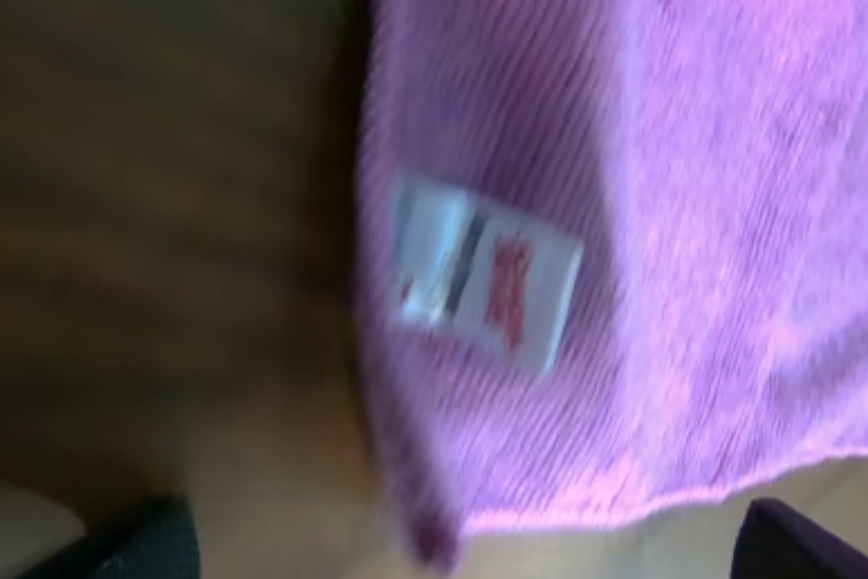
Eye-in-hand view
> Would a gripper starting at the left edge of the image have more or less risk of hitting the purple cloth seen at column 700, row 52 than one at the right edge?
Less.
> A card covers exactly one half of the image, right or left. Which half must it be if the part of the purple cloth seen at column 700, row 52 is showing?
Left.
